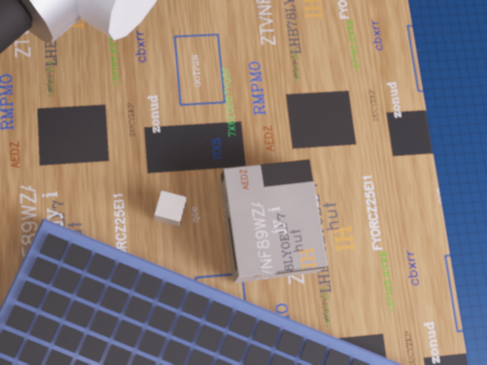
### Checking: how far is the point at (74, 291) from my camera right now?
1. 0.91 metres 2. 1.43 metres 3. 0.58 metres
3. 0.58 metres

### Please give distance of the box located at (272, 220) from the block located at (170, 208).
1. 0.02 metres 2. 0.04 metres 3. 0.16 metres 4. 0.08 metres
4. 0.08 metres

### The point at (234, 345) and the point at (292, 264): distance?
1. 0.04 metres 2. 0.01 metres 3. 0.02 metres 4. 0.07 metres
4. 0.07 metres

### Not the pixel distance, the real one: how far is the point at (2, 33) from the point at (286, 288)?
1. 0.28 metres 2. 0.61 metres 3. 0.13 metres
1. 0.28 metres

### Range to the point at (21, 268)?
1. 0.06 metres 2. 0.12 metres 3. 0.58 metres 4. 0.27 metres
3. 0.58 metres

